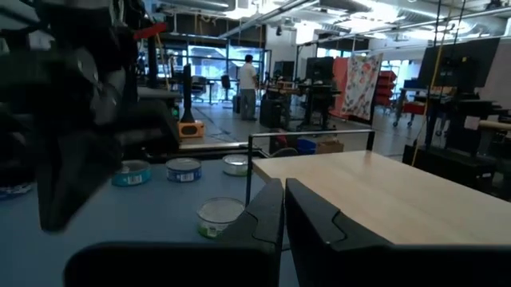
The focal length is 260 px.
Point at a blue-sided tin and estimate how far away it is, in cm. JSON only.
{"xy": [184, 167], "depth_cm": 61.2}
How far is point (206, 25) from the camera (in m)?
4.934
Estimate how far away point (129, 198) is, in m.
0.513
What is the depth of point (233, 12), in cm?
487.4
